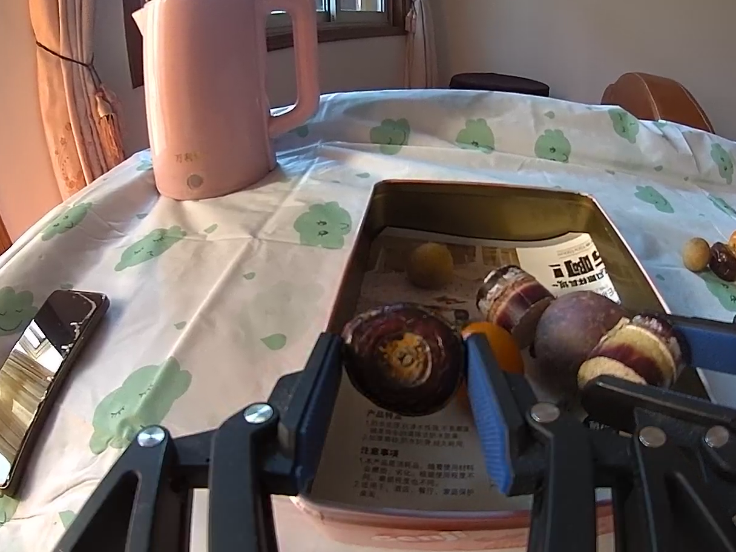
A pointer held at the pink kettle should indicate the round purple fruit at x=575, y=329. Which way in the image does it aim horizontally, right or left?
right
Suppose a caption reads 'the small tan fruit at x=430, y=264 appears on the right side of the round purple fruit at x=575, y=329'. Is the caption correct?
no
Suppose the arm on whichever side of the frame is closer handles the pink kettle. Is that the right-side arm?
no
Moving straight from the camera at a steady speed, which of the small tan fruit at x=430, y=264 or the round purple fruit at x=575, y=329 would be reached sooner?
the round purple fruit
